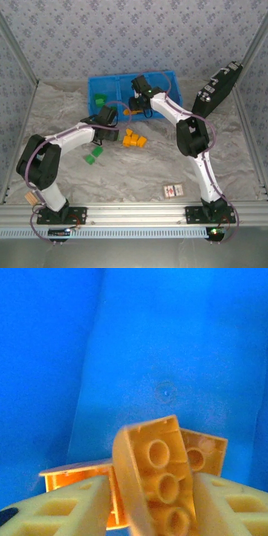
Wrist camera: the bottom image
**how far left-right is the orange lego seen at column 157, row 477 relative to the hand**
Right: 2 millimeters.

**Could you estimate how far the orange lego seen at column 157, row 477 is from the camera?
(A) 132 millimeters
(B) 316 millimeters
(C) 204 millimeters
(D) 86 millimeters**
D

